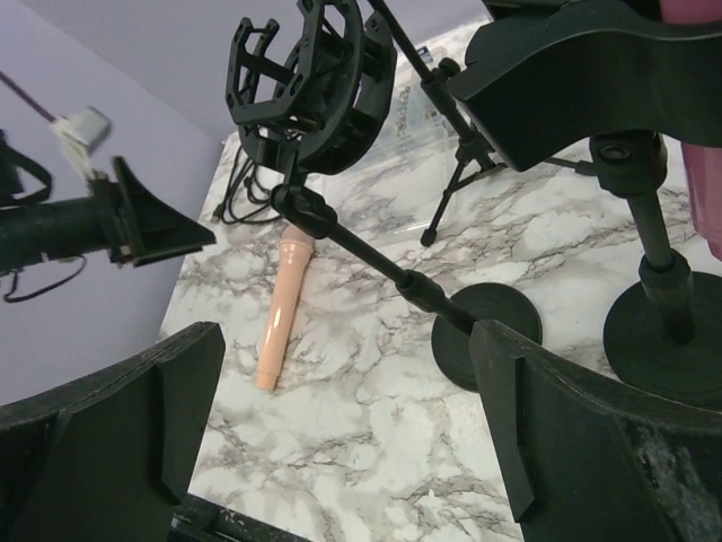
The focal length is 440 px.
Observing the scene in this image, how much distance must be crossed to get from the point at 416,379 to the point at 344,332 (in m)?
0.125

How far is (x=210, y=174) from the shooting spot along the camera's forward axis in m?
1.021

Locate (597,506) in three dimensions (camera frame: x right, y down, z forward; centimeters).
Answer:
(3.8, 3.8, 7.2)

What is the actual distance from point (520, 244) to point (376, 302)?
182mm

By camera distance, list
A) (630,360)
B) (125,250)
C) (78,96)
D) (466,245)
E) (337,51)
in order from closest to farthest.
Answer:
(337,51) < (630,360) < (125,250) < (466,245) < (78,96)

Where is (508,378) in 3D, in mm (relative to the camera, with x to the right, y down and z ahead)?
(38, 28, 116)

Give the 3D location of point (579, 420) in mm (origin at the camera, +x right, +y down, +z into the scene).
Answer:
(38, 26, 77)

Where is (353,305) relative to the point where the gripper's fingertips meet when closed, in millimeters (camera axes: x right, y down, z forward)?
(-7, 21, 414)

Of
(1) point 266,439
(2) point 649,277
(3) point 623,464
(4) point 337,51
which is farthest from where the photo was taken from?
(1) point 266,439

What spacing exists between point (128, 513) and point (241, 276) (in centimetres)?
67.4

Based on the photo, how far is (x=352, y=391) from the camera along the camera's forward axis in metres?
0.511

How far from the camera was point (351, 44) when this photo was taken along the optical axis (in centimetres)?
20.3

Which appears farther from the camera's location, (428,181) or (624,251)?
(428,181)

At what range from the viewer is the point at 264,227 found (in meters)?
0.761

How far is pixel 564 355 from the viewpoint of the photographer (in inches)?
15.28

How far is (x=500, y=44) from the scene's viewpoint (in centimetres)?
13.3

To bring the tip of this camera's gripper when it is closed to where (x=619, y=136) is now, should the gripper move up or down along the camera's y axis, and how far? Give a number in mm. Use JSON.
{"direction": "up", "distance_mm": 65}

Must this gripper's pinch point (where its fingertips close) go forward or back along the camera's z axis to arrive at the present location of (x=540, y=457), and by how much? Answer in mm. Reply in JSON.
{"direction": "back", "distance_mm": 55}

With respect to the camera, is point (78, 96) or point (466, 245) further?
point (78, 96)

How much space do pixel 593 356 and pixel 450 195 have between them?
223mm

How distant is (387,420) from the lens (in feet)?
1.540

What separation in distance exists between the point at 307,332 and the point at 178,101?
0.654m

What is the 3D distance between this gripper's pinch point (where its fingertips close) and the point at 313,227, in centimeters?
11.7

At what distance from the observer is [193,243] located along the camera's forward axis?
465 millimetres

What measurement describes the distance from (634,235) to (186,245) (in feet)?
1.415

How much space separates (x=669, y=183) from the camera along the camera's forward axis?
391mm

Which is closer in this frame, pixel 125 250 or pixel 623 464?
pixel 623 464
